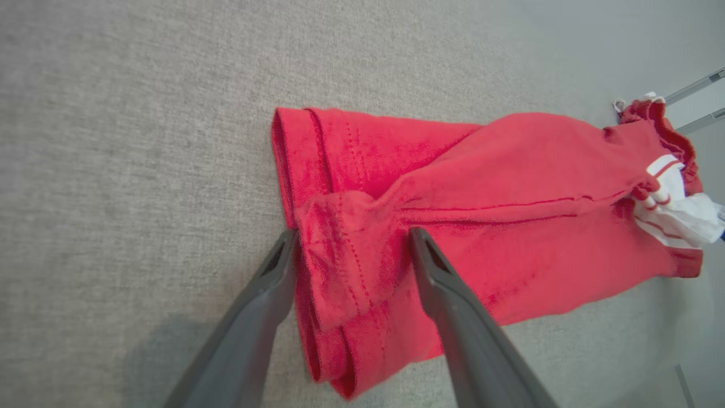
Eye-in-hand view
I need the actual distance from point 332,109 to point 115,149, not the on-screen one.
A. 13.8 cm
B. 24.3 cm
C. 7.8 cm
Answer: C. 7.8 cm
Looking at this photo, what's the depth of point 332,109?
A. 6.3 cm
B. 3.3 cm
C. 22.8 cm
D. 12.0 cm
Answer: D. 12.0 cm
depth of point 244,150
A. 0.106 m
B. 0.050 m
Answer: A. 0.106 m
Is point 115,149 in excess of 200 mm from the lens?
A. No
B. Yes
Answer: A. No
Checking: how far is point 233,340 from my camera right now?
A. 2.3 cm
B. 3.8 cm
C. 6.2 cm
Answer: C. 6.2 cm
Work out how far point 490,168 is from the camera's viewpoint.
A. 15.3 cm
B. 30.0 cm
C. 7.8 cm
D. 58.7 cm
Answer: A. 15.3 cm
